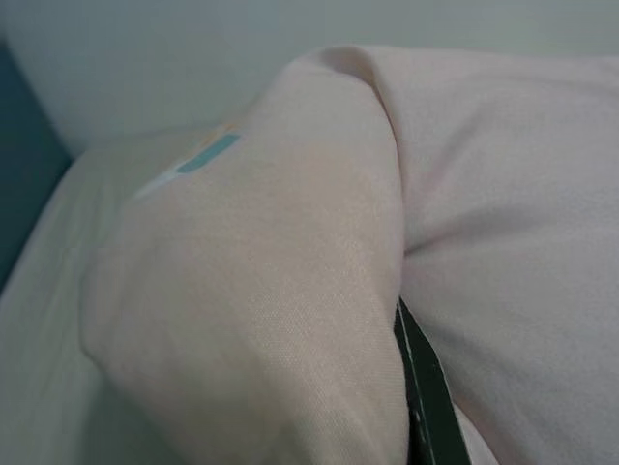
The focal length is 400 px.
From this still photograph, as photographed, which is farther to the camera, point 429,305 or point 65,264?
point 65,264

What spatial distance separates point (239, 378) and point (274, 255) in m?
0.02

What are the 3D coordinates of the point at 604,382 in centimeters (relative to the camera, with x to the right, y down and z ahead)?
(5.7, 2.9, 7.5)

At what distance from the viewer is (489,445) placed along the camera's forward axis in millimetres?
79

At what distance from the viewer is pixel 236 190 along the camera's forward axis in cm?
8.8

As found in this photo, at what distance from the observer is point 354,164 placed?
0.313ft

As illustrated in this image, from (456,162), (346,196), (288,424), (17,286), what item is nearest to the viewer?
(288,424)

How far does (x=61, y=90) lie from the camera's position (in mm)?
825

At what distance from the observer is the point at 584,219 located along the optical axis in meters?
0.10

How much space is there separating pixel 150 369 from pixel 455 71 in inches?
5.01

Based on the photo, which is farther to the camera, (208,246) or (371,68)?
(371,68)

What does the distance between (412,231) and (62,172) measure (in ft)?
3.08

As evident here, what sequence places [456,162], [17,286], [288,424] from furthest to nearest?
[17,286] → [456,162] → [288,424]

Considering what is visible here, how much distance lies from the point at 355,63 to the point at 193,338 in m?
0.11

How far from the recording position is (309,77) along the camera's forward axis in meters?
0.13

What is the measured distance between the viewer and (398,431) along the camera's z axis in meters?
0.06

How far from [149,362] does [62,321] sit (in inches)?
22.84

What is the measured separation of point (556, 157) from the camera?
0.11m

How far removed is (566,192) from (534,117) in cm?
3.2

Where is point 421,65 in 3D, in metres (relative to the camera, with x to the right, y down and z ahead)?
(0.038, -0.056, 0.132)

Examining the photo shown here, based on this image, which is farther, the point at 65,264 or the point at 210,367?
the point at 65,264

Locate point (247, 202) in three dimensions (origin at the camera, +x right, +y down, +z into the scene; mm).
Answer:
(-13, -6, 84)

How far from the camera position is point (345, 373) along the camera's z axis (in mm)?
63
